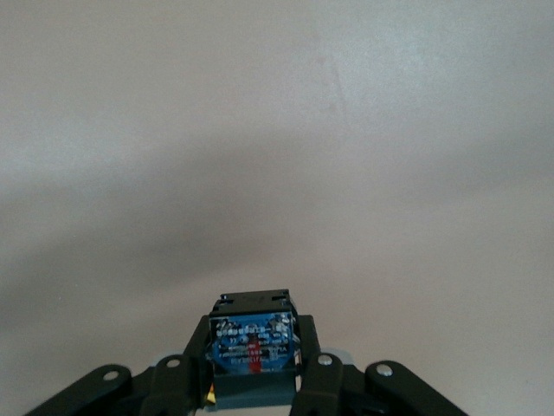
Is it the surface at column 94, row 93 or the surface at column 110, row 345 that's closer to the camera?
=> the surface at column 94, row 93
distance camera the surface at column 383, row 39
(Unit: centimetres)
=> Roughly 31.8cm.
Estimate depth: the surface at column 108, row 107. (Unit: centimetres)
=> 33.9cm, roughly.
